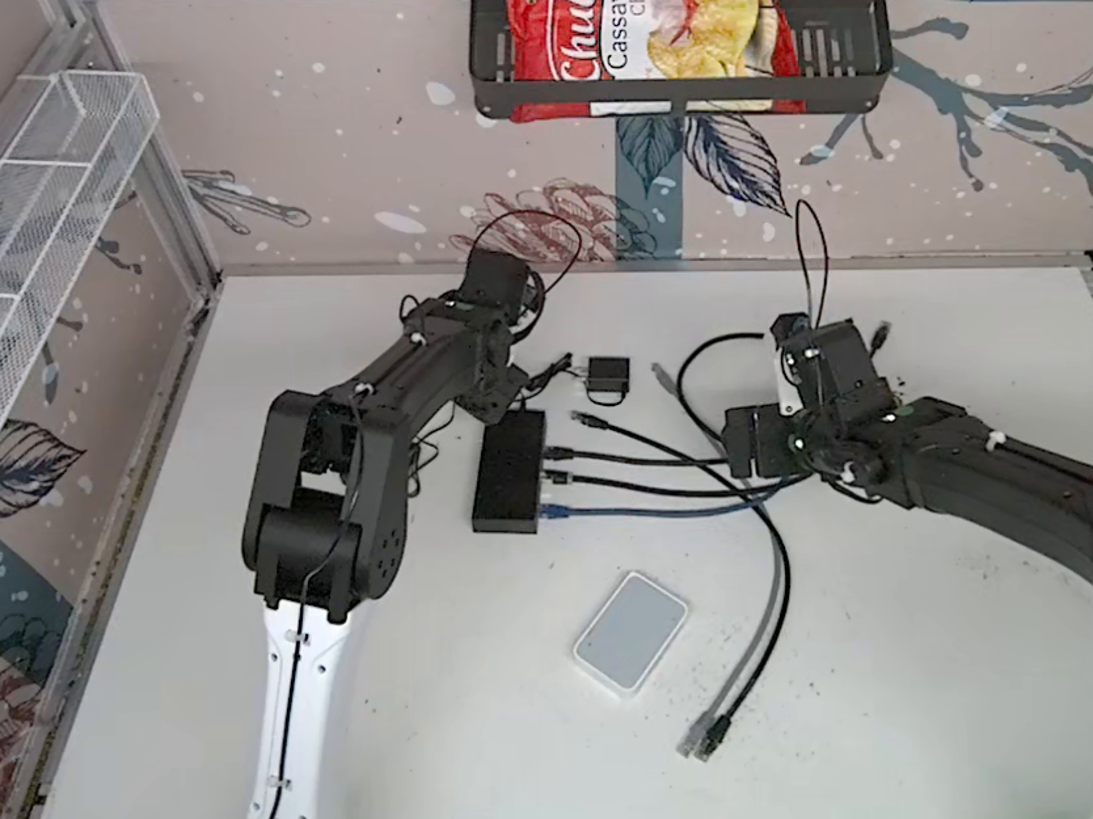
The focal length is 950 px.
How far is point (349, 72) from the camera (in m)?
1.09
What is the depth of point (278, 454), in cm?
62.8
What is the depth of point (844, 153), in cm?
118.1
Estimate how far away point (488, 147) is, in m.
1.16
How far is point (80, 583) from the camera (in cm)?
100.5
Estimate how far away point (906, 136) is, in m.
1.17
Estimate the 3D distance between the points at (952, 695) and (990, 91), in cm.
68.5
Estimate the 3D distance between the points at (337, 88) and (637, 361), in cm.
47.2
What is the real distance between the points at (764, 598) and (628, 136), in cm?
56.6
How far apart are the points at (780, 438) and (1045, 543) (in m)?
0.31
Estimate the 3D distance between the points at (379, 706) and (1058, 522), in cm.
61.0
